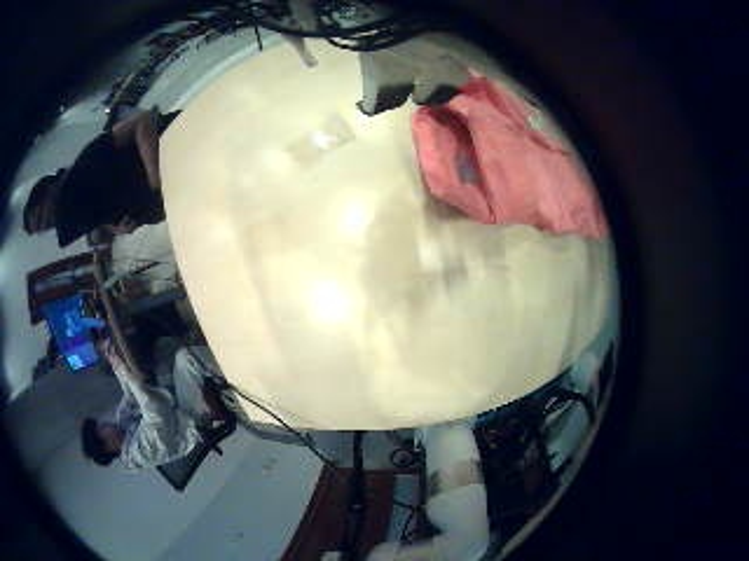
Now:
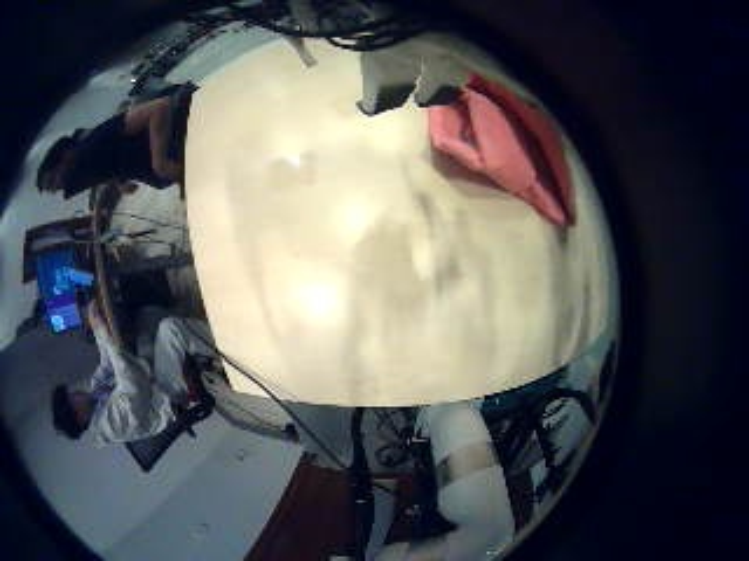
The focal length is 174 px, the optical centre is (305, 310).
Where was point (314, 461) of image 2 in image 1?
[338, 463]
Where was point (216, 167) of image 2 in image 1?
[196, 228]
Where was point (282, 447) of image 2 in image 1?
[305, 452]
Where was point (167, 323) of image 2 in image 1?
[183, 353]
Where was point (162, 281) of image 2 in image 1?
[173, 313]
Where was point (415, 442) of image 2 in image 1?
[417, 452]
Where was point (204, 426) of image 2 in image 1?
[230, 442]
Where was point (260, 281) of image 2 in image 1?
[257, 336]
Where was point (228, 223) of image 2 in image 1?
[218, 285]
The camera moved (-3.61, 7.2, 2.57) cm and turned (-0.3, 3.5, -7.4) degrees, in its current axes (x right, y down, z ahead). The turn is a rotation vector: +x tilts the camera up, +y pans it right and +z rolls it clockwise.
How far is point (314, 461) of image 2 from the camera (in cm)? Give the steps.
Same point in image 1: (338, 463)
Lens distortion: too large to triangulate
Estimated depth ≈ 118.5 cm
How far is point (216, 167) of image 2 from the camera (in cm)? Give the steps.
Same point in image 1: (196, 228)
Lens distortion: too large to triangulate
Estimated depth ≈ 21.8 cm
